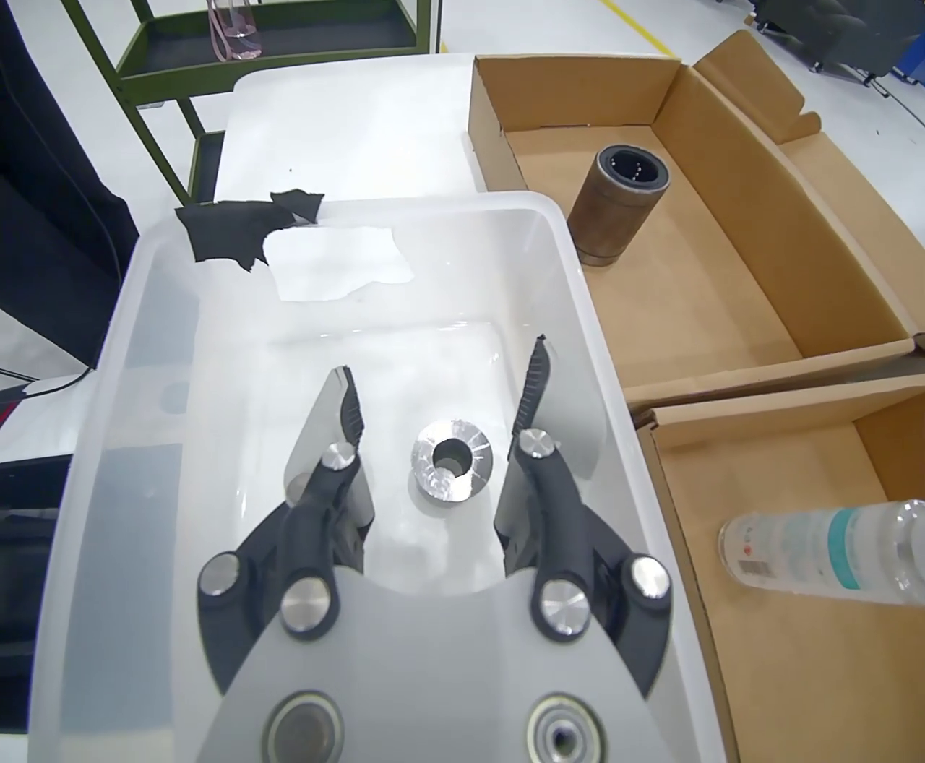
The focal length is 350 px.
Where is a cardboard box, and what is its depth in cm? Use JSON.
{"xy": [743, 287], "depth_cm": 26.6}
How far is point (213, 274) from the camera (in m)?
0.174
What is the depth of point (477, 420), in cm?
21.8
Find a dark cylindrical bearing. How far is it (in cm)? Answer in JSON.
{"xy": [627, 178], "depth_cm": 21.5}
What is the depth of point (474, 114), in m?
0.310
